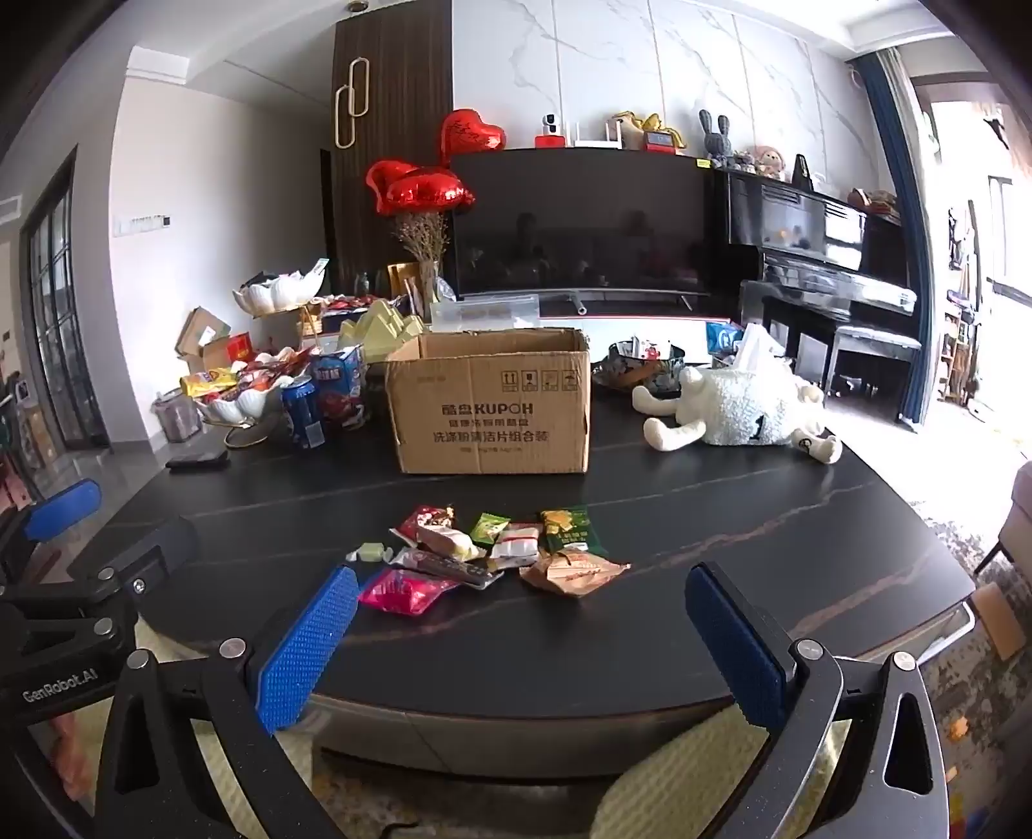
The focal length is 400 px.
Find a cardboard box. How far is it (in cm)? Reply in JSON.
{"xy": [478, 403], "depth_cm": 44.1}
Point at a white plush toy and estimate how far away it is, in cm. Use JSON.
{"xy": [733, 406], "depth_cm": 49.4}
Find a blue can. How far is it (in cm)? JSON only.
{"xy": [298, 397], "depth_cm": 52.4}
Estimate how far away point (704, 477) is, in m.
0.47
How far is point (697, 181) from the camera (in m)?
1.46
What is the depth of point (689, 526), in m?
0.39
